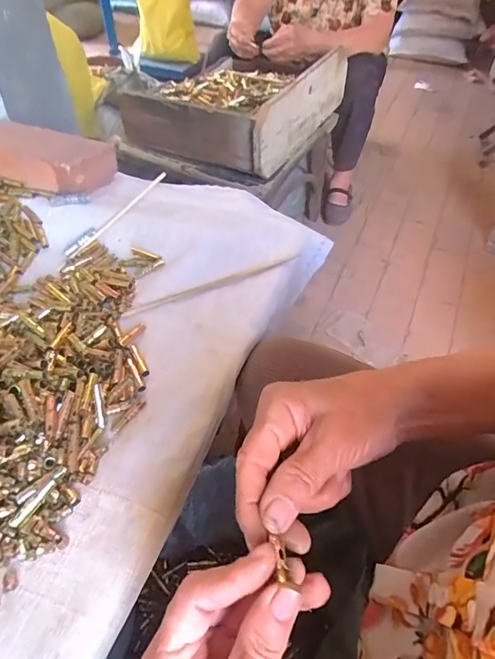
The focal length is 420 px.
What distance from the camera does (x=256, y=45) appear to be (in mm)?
1071

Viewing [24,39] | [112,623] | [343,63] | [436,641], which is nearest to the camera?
[436,641]

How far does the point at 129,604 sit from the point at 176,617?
0.434 ft

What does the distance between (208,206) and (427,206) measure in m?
1.145

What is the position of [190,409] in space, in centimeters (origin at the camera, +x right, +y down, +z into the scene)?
(-5.2, 7.4, 39.1)

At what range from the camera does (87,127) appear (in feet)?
4.369

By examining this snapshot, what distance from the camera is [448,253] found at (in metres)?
1.412

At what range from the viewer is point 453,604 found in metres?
0.250

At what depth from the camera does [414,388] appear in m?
0.276

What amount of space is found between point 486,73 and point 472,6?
13.57 inches

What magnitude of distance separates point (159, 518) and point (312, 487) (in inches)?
6.48

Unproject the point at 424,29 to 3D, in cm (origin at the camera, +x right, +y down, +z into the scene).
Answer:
(91.0, -154.3, 217.0)

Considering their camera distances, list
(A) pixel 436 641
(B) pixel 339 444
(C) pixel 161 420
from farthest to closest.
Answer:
(C) pixel 161 420 > (A) pixel 436 641 > (B) pixel 339 444

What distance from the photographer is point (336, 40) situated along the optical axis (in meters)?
1.204

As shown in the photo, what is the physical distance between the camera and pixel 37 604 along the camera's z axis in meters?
0.295

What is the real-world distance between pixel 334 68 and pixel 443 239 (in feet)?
2.251

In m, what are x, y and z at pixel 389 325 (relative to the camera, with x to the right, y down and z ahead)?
(0.401, -0.013, 1.189)

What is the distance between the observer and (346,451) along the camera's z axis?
0.775 ft

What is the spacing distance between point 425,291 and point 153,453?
1.119m

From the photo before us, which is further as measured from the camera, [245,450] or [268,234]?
[268,234]

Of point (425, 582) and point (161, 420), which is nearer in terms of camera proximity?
point (425, 582)

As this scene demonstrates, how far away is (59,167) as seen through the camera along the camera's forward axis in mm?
571

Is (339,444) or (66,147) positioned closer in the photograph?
(339,444)
